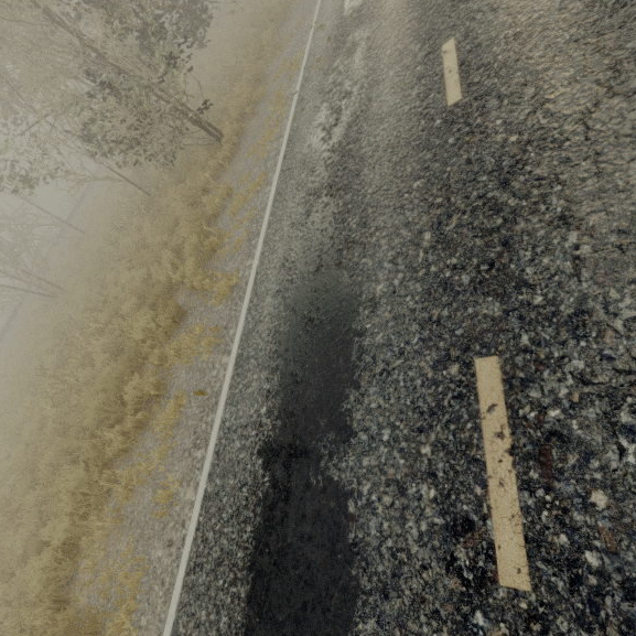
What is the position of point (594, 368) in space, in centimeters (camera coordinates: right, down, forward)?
(182, 34, 233)

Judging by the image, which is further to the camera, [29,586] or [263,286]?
[29,586]

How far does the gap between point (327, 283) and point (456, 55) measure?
362 centimetres

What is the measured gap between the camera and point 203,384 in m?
5.89

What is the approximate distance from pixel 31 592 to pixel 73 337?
303 inches

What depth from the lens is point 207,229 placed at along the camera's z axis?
28.4 ft

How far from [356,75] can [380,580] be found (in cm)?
780

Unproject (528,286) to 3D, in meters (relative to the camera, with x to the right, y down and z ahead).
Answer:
(1.69, -0.25, 2.86)

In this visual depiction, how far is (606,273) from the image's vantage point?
8.37ft

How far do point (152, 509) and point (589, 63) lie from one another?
7.58m

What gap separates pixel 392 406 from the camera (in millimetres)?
3136

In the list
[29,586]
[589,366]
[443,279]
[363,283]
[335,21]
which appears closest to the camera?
[589,366]

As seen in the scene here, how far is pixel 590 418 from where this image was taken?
7.29 feet

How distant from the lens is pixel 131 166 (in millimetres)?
12898

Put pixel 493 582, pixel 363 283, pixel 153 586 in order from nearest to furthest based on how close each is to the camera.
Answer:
pixel 493 582 → pixel 363 283 → pixel 153 586

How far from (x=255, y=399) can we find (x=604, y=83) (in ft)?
15.8

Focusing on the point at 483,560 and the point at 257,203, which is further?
the point at 257,203

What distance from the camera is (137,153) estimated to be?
10.1 metres

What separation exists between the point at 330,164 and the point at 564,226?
3982 millimetres

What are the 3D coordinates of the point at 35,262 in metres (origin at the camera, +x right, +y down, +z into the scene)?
(-14.94, -2.88, 18.62)

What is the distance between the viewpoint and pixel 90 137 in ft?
38.1

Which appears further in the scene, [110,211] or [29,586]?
[110,211]

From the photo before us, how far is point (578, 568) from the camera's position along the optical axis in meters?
1.94
